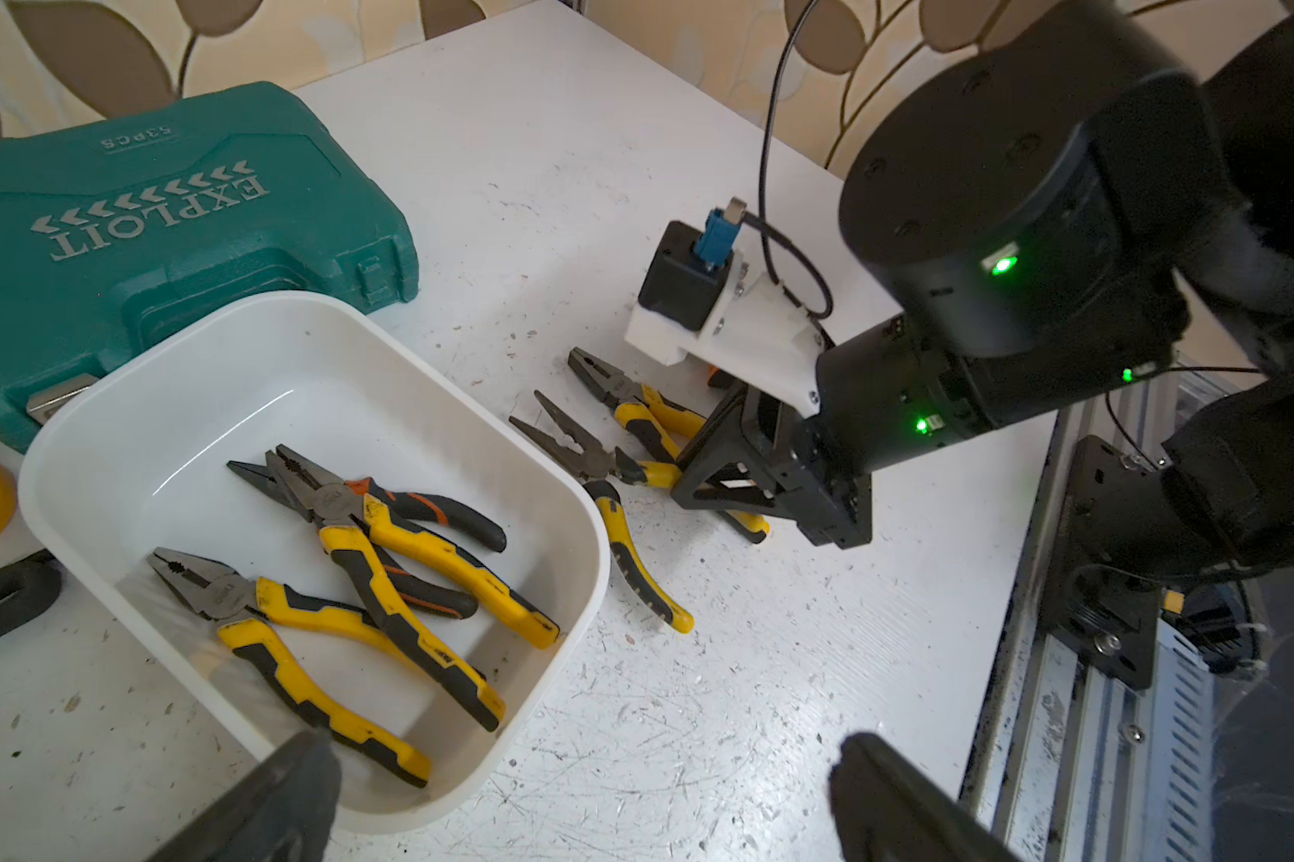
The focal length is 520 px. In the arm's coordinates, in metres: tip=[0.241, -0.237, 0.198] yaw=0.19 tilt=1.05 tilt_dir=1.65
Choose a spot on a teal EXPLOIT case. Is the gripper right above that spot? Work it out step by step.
Teal EXPLOIT case: pixel (64, 244)
Going straight down, the gripper lands at: (520, 793)
Gap right in the picture: about -0.272 m
Gap up in the picture: about 0.243 m
Picture right, in the arm's axes = (cos(yaw), sin(yaw)) = (cos(0.19), sin(0.19)) = (0.982, 0.189)
Picture up, in the arm's axes = (-sin(yaw), cos(yaw)) = (-0.189, 0.982)
Move = gap right * picture right + gap up * picture up = -0.272 * (0.982, 0.189) + 0.243 * (-0.189, 0.982) = (-0.313, 0.187) m
Goal = tip + move = (0.241, -0.237) + (-0.313, 0.187) = (-0.072, -0.050) m
Distance to move = sqrt((-0.313)^2 + 0.187^2) = 0.365 m
Lined up (within 0.02 m)? 0.365 >= 0.02, so no
